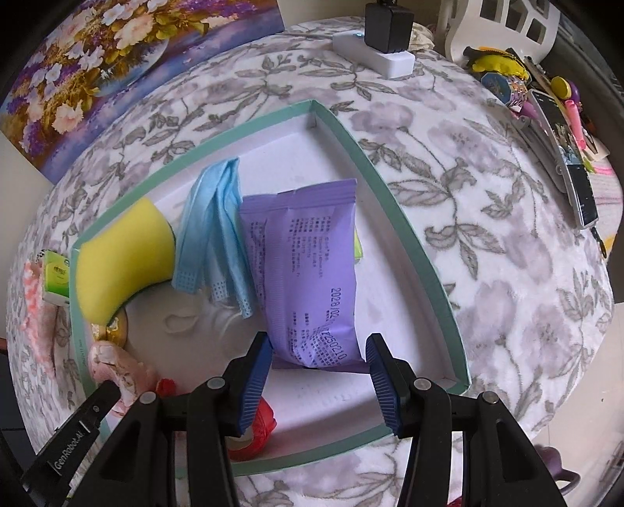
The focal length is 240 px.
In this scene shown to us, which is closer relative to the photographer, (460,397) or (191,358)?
(460,397)

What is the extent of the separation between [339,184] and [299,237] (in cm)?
2.8

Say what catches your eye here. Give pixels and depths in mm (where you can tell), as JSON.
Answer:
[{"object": "yellow sponge", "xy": [124, 257], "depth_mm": 130}, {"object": "white power strip", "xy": [374, 54]}, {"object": "purple packet", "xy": [308, 273], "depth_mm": 99}, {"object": "blue face mask", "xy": [214, 226], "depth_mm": 117}, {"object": "flower painting", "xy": [117, 66]}, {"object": "crumpled pink-and-cream cloth", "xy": [113, 366]}]

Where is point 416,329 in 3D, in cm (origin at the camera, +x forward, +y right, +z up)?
(13.8, 6.3, -3.4)

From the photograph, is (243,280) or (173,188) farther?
(173,188)

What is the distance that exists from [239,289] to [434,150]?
7.51 inches

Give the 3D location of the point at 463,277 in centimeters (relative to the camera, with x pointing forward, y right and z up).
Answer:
(14.4, 10.2, -0.2)

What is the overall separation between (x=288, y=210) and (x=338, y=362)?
0.241 feet

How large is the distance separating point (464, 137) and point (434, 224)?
11.4cm

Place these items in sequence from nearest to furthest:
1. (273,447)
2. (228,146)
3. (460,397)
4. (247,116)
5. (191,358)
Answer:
1. (460,397)
2. (273,447)
3. (191,358)
4. (228,146)
5. (247,116)

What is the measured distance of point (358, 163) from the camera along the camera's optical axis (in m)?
0.147

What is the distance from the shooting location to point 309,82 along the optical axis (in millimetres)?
206

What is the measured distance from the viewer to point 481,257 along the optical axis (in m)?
0.145

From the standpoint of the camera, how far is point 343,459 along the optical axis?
123mm

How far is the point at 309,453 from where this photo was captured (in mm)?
108

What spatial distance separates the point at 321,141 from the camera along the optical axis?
0.177m

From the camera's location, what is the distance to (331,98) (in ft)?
0.639

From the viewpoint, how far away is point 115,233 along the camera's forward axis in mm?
136
